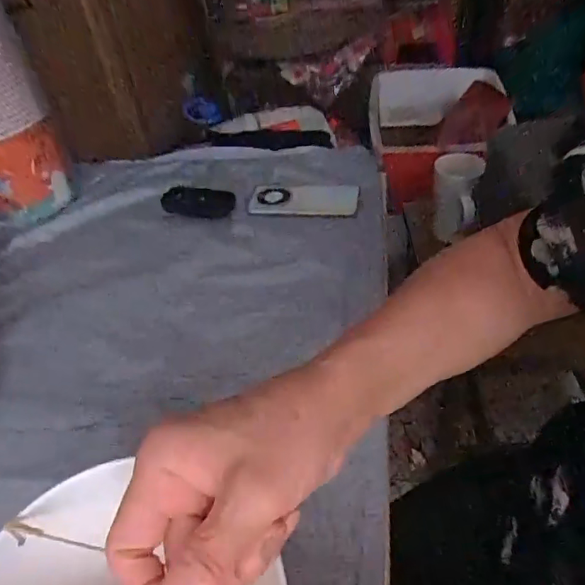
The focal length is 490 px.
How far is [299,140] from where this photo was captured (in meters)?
1.269

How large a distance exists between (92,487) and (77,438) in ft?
0.632

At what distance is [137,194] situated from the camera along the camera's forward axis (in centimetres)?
75.2

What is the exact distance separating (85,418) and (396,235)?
19.46 inches

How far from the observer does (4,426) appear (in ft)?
1.561

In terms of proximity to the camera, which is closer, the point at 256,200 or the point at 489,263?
the point at 489,263

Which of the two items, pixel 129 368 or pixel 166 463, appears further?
pixel 129 368

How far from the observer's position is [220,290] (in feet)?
1.991

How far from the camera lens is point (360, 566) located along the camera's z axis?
0.368 meters

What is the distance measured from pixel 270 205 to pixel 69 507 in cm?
52.6

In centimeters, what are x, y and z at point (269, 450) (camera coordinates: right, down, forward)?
(-1.0, 6.5, 20.5)

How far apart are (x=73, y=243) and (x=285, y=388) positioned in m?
0.563

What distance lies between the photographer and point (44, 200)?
2.434 ft

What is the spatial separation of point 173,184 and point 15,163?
22.0 cm

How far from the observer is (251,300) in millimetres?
597

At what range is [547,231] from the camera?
0.995 ft

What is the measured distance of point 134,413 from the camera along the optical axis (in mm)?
477

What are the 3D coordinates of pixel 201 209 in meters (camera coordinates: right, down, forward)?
(-0.135, -0.123, 0.729)

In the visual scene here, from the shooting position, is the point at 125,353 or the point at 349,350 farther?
the point at 125,353

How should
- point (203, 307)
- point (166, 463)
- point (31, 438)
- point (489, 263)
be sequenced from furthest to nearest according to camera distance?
1. point (203, 307)
2. point (31, 438)
3. point (489, 263)
4. point (166, 463)

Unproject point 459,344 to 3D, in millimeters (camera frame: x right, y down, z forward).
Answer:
(110, 34, 322)

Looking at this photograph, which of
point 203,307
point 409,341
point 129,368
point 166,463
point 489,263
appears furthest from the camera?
point 203,307

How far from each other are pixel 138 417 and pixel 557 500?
14.27 inches
